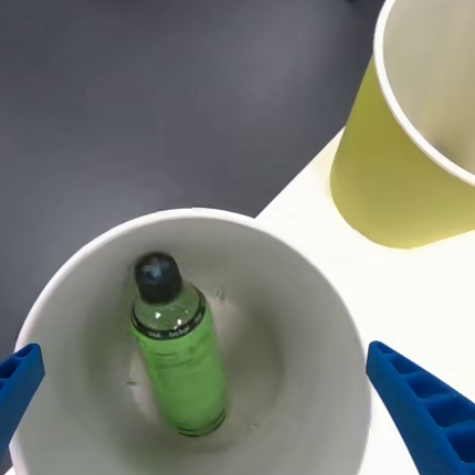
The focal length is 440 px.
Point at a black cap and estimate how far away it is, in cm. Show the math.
Pixel: (155, 277)
Endpoints: (150, 253), (166, 303)
Span in pixels = √((166 − 150)² + (303 − 253)²) = 52 px
True span ≈ 3.7 cm
Distance from the camera = focal length × true span ÷ span in pixels = 440 × 3.7 ÷ 52 = 31.3 cm
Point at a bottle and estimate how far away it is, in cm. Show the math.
Pixel: (176, 334)
Endpoints: (143, 356), (215, 331)
Span in pixels = √((215 − 143)² + (356 − 331)²) = 76 px
True span ≈ 5.8 cm
Distance from the camera = focal length × true span ÷ span in pixels = 440 × 5.8 ÷ 76 = 33.6 cm
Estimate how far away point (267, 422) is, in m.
0.409
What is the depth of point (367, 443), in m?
0.231
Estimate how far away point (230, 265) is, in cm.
35.1
